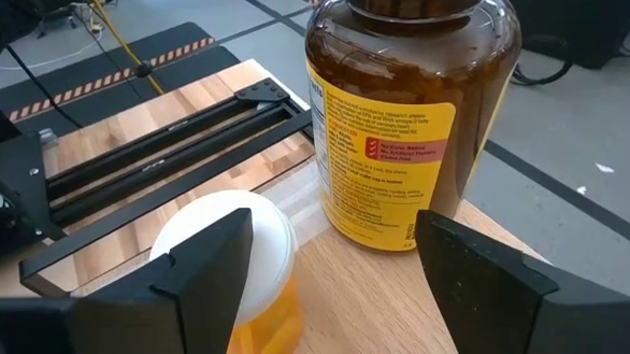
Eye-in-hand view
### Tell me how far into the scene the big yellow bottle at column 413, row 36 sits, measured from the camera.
9.9 cm

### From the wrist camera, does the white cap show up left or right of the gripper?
left

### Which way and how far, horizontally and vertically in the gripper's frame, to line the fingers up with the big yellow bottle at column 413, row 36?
right: 2.0 cm, up: 5.4 cm

